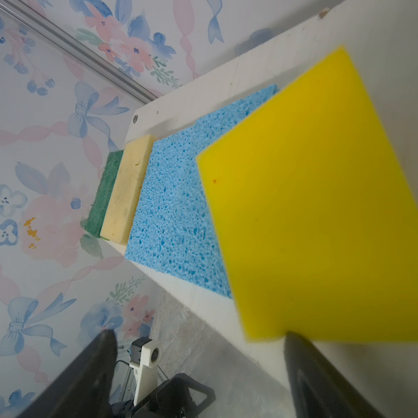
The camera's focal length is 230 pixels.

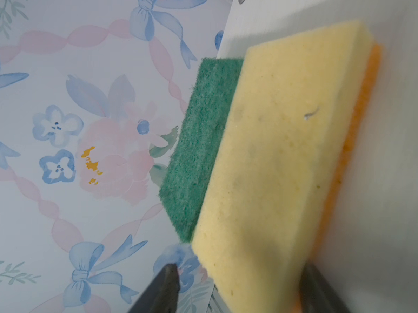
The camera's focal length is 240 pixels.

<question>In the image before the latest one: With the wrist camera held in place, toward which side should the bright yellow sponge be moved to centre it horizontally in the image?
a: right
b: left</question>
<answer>b</answer>
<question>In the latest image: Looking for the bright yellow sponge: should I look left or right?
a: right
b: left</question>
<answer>a</answer>
